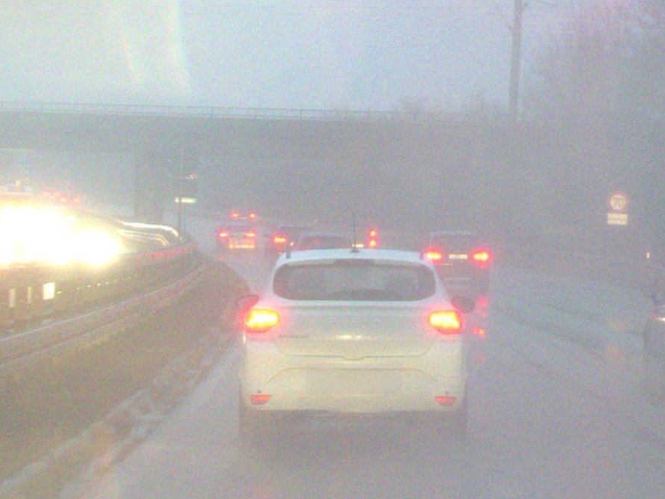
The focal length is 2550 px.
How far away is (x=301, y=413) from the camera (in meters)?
17.9

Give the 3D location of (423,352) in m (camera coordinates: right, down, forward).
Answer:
(0.64, 0.72, 17.91)

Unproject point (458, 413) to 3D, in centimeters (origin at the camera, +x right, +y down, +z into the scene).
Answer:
(88, 115, 1790)

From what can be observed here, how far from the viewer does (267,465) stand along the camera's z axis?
17739 millimetres

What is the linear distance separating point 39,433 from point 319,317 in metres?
2.28

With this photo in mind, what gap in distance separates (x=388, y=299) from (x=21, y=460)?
9.39 feet

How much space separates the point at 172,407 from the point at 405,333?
1715 mm

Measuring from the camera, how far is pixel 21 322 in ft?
75.3

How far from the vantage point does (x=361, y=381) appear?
702 inches

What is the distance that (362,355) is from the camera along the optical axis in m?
17.9

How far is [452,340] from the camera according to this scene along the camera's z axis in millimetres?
17934

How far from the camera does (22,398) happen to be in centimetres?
2220

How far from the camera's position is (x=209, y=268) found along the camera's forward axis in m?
17.9

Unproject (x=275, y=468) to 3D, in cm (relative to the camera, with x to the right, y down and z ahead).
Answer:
(-40, 153, 1789)

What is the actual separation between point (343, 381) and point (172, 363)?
4.02 ft

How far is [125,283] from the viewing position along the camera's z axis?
32882 mm

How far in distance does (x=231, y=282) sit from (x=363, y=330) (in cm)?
98

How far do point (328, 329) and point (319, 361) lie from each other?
0.23m
